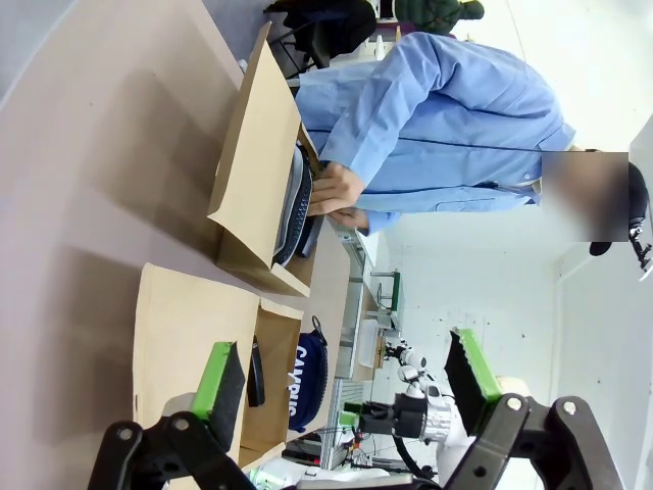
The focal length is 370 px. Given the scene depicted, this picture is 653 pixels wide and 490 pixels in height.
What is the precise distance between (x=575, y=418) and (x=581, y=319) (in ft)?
10.554

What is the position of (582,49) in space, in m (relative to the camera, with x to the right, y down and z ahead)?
(1.647, -1.294, 1.718)

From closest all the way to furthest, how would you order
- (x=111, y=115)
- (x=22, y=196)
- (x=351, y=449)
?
(x=22, y=196) < (x=111, y=115) < (x=351, y=449)

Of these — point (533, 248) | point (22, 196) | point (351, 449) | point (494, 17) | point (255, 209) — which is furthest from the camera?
point (533, 248)

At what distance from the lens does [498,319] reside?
10.427 feet

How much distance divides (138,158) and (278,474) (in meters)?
0.955

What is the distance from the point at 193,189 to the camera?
0.442m

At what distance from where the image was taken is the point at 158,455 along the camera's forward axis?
0.268 feet

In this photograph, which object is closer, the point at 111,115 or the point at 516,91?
the point at 111,115

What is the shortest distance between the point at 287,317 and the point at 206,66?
1.231 feet

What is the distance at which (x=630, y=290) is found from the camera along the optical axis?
6.238ft

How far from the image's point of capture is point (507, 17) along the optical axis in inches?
72.12

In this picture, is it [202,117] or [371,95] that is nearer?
[202,117]

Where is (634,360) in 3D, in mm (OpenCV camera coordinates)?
(1914, 686, 1652)

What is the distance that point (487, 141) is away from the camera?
2.283 feet

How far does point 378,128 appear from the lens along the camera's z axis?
0.605 meters

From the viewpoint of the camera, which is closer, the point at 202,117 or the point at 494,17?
the point at 202,117

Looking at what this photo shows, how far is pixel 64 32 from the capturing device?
22.2 cm

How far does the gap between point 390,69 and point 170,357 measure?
57.2cm

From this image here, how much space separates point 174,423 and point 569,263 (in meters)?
3.715

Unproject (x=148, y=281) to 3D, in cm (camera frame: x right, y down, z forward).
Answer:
(-14.5, 2.5, 27.8)

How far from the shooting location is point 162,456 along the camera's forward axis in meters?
0.082

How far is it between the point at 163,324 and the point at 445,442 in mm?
602
